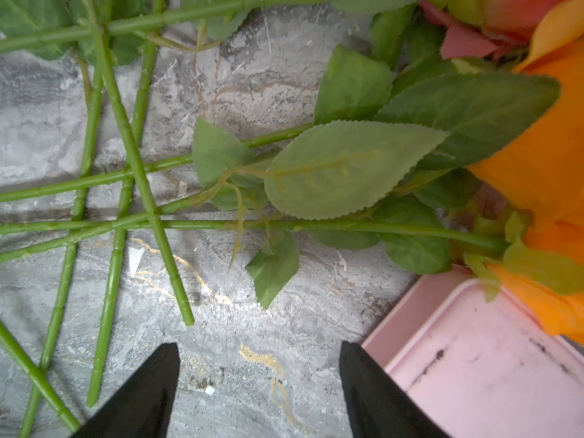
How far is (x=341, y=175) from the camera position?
0.299 feet

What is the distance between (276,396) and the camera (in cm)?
16.5

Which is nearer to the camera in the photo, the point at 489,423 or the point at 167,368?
the point at 167,368

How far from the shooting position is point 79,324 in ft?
0.46

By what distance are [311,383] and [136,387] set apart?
12.9cm

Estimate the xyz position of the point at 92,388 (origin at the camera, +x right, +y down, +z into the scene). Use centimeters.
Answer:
(-12.9, 10.3, 14.5)

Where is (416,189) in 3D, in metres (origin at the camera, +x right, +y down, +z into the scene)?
(0.063, -0.014, 0.136)

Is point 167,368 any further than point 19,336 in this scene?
No

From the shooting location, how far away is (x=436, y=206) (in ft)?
0.45

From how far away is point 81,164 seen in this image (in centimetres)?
12.2

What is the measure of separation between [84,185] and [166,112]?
0.06 metres

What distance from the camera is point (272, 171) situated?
105 millimetres

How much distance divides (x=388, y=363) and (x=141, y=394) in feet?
0.40

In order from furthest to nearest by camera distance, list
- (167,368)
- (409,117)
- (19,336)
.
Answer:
(19,336) > (409,117) > (167,368)

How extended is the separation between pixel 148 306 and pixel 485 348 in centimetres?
18.8

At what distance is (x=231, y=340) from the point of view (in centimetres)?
15.5

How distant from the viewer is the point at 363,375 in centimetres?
8.0

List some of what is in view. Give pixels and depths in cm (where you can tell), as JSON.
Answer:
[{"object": "orange rose", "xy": [569, 171]}, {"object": "pink box", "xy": [494, 371], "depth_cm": 14.2}]
